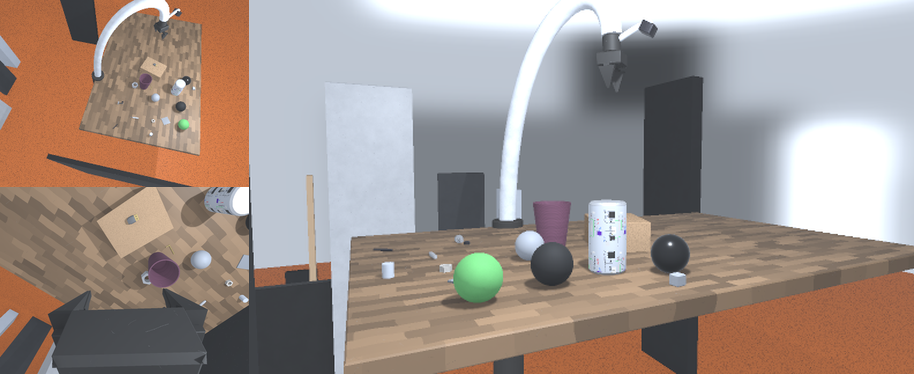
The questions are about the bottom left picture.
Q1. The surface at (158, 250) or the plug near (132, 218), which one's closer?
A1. plug near (132, 218)

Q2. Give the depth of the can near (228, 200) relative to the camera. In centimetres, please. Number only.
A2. 31.4

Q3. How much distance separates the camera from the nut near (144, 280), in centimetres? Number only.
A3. 51.7

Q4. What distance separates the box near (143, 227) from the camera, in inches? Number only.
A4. 15.3

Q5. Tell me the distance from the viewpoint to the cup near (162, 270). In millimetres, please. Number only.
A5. 489

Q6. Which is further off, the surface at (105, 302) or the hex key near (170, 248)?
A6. surface at (105, 302)

